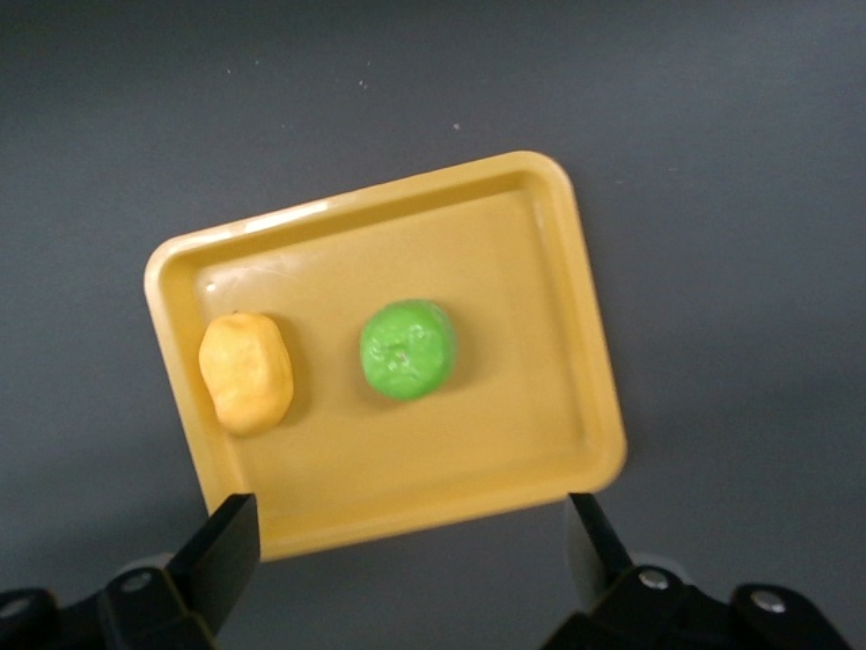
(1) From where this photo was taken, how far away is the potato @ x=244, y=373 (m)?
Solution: I'd say 0.359 meters.
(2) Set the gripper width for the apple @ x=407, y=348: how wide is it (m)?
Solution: Probably around 0.066 meters.
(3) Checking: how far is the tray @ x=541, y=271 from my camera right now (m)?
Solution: Looks like 0.407 meters.
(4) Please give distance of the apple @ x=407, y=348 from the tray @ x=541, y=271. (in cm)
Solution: It comes to 13.0 centimeters.
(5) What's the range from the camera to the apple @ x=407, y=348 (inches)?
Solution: 13.7 inches, roughly.
